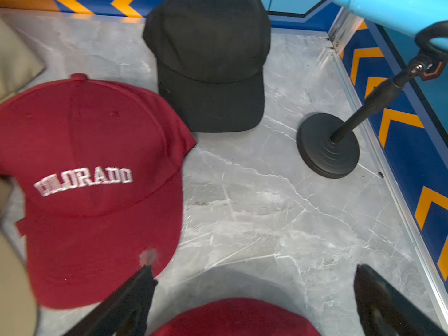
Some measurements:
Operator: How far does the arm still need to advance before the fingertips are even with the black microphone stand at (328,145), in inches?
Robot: 10.2 inches.
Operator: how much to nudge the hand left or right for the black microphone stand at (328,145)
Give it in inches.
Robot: 4.8 inches right.
